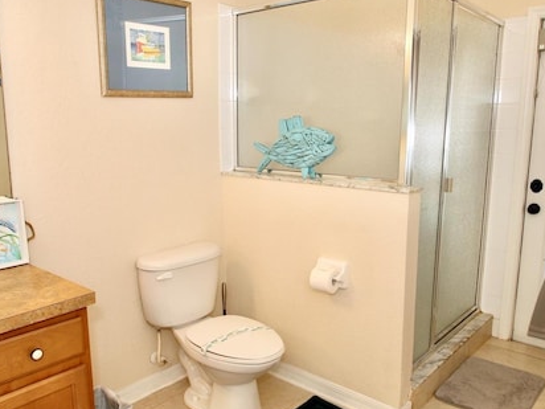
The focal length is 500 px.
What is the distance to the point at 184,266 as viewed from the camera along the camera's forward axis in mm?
2368

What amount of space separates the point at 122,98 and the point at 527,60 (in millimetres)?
2243

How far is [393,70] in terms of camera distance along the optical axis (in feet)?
7.04

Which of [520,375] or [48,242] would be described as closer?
[48,242]

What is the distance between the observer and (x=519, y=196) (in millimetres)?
3002

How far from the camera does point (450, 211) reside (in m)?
2.69

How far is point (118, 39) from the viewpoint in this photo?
2.19 m

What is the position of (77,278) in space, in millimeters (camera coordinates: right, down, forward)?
(-854, 324, 2196)

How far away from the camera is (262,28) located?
2.58 m

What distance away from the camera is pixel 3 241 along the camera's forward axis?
179 cm

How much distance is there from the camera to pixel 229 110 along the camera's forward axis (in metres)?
2.73

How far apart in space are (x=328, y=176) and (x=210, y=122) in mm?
707

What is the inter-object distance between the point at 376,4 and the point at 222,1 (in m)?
0.85

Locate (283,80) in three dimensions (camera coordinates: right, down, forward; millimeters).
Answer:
(57, -633, 2547)

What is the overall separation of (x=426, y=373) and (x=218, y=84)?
5.97 feet

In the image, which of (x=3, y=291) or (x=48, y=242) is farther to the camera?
(x=48, y=242)

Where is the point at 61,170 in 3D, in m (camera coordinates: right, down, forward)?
(-0.88, -0.14, 2.08)

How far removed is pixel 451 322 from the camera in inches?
116

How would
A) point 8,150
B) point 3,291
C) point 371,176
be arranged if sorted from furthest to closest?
1. point 371,176
2. point 8,150
3. point 3,291

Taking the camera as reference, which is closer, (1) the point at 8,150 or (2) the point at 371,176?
(1) the point at 8,150

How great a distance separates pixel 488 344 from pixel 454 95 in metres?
1.60

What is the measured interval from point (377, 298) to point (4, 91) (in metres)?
1.75

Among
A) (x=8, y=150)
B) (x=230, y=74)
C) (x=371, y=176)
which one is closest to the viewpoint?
(x=8, y=150)
